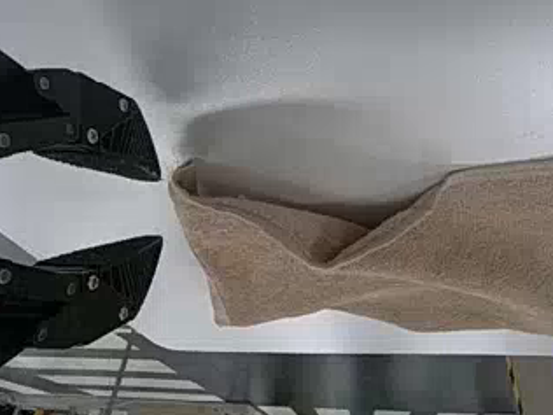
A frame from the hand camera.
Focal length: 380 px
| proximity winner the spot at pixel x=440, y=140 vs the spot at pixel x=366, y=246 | The spot at pixel x=440, y=140 |
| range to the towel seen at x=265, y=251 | 0.28 metres |
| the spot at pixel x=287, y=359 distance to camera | 3.68 metres |
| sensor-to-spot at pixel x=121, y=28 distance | 0.17 metres |
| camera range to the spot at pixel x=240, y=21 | 0.16 metres |
